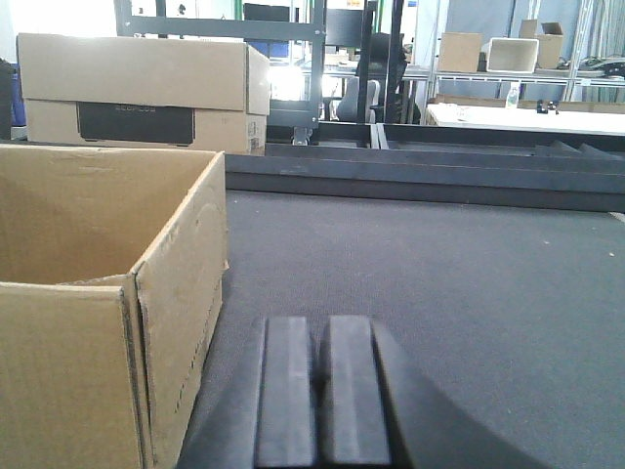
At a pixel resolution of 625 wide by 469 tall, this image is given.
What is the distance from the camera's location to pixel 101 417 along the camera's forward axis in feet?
0.931

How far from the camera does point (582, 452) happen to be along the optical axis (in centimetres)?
41.4

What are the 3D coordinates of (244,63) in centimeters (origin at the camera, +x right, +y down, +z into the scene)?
(-13.5, -31.2, 97.1)

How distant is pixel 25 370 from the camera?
270 millimetres

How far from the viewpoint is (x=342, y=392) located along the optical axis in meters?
0.082

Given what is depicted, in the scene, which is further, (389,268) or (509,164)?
(509,164)

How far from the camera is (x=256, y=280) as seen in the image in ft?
2.220

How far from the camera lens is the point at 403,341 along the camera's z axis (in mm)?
557

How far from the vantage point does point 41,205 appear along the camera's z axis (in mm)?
576

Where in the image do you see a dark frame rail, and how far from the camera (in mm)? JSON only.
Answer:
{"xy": [420, 176], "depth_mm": 988}

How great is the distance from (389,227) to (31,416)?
67.0 centimetres

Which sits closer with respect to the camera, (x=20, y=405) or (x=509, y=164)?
(x=20, y=405)

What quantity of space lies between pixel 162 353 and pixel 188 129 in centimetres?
76.6

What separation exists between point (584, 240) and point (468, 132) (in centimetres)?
112.2

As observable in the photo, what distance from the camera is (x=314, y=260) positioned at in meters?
0.743

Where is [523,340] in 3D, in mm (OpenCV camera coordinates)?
(245, 141, 564)

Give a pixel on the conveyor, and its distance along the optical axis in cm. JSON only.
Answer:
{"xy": [439, 283], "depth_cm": 68.7}

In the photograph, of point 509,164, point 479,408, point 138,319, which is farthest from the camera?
point 509,164

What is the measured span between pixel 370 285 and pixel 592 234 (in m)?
0.465

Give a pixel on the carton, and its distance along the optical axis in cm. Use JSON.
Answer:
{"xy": [99, 294], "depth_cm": 25.5}

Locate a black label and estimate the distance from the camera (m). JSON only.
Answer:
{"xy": [137, 124], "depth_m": 1.014}
